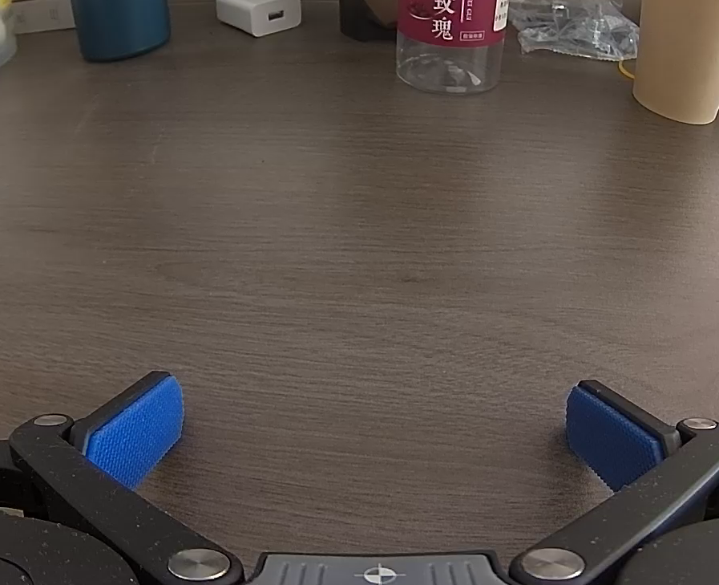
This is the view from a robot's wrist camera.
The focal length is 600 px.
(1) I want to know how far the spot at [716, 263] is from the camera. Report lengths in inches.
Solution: 8.1 inches
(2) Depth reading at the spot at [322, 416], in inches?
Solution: 6.3 inches
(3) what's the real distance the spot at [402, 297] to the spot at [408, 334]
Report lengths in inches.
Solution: 0.6 inches
